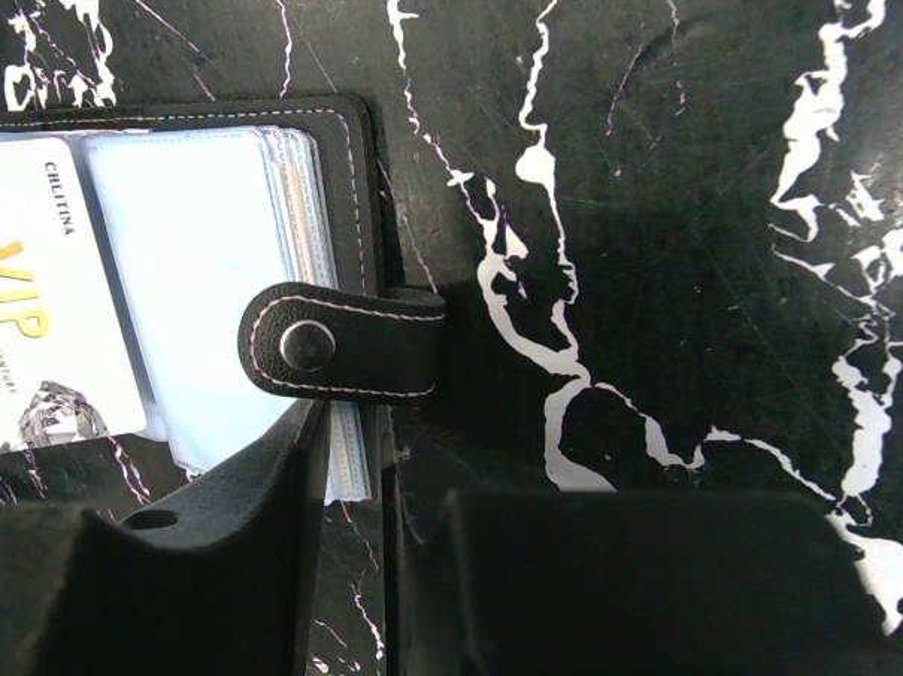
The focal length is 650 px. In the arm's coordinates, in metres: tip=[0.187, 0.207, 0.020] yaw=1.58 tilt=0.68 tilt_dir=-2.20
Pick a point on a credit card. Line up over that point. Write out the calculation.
Credit card: pixel (3, 303)
Going straight down, the gripper lands at: (349, 401)
Error right in the image ≈ -0.086 m
Error up in the image ≈ 0.015 m
Image right, in the arm's axes = (cos(yaw), sin(yaw)) = (cos(1.58), sin(1.58)) = (-0.009, 1.000)
Image up, in the arm's axes = (-sin(yaw), cos(yaw)) = (-1.000, -0.009)
Move = error right × image right + error up × image up = -0.086 × (-0.009, 1.000) + 0.015 × (-1.000, -0.009) = (-0.014, -0.086) m
Goal = tip + move = (0.187, 0.207) + (-0.014, -0.086) = (0.173, 0.121) m
Length of the move = √((-0.014)² + (-0.086)²) = 0.087 m
Lined up before moving (within 0.02 m)? 0.087 ≥ 0.02, so no
